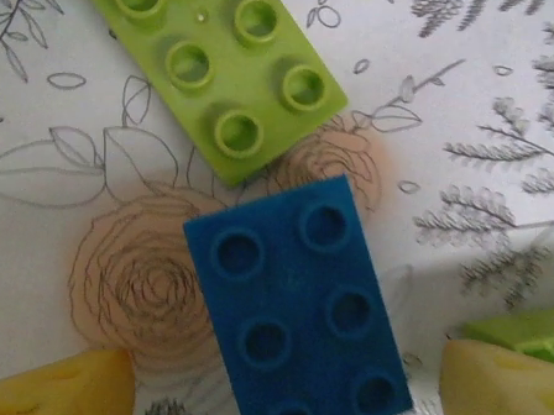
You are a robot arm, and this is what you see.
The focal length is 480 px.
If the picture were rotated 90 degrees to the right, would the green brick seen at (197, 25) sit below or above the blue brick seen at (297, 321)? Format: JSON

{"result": "above"}

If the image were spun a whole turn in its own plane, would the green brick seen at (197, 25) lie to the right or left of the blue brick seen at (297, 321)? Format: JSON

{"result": "left"}

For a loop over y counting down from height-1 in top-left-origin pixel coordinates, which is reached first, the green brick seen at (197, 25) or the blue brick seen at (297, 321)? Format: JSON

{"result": "the blue brick"}

